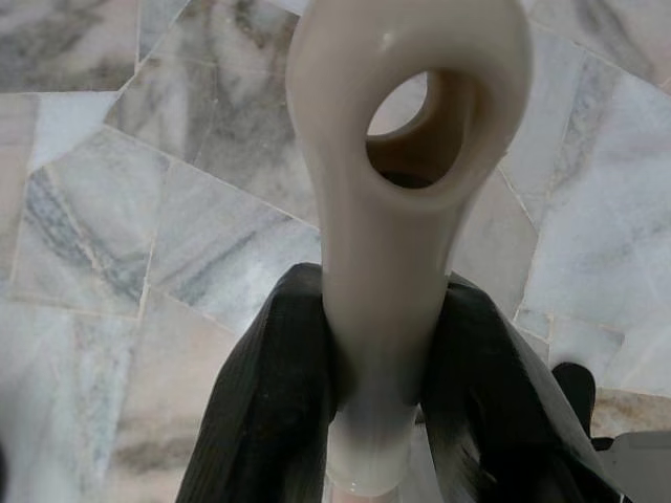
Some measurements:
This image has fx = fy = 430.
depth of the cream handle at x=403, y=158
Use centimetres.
6.6cm

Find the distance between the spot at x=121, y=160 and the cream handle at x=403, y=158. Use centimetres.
75.7cm

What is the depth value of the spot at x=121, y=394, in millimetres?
667mm

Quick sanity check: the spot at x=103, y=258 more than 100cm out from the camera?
no

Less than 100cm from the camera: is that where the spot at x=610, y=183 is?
yes

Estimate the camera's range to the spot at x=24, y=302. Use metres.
0.687m

